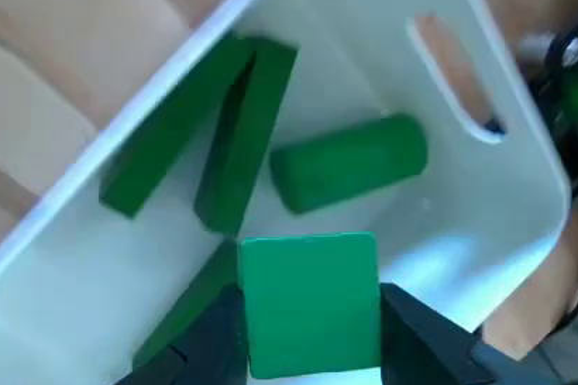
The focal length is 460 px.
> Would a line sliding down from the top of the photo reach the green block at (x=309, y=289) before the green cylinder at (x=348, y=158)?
no
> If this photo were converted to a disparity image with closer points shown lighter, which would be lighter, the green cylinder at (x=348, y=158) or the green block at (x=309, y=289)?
the green block
